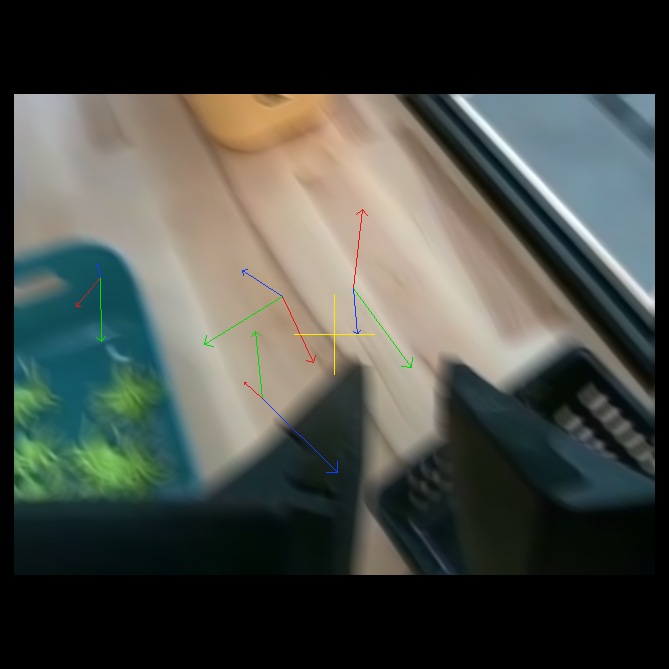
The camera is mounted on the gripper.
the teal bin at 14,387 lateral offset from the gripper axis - left by 18.7 cm
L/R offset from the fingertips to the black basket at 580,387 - right by 8.3 cm
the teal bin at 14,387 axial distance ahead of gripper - 13.3 cm
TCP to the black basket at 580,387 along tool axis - 10.4 cm
